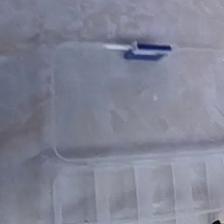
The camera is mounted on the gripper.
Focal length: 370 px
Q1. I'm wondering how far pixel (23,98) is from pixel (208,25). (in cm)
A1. 14.9 centimeters

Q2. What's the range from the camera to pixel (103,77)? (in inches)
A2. 9.0 inches

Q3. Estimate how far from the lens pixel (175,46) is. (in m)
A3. 0.251 meters

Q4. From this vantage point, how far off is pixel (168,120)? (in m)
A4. 0.235 meters

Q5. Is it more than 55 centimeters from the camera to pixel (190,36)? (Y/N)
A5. N

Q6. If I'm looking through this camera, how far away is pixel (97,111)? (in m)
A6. 0.220 meters

